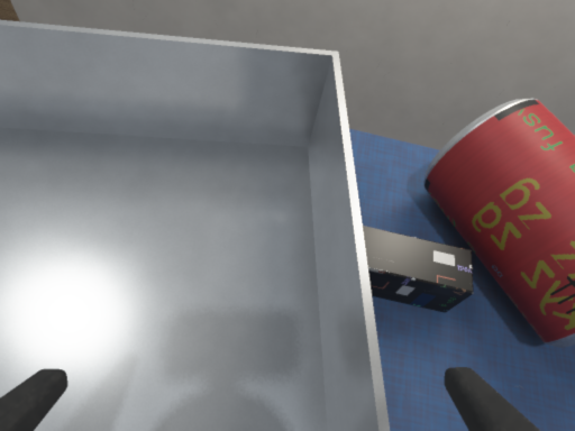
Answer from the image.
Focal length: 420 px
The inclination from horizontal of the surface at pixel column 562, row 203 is 33 degrees.
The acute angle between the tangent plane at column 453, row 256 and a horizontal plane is 0 degrees.
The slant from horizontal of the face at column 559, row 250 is 53 degrees.
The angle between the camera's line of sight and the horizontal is 59 degrees.
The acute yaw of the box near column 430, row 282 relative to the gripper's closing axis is 11 degrees.
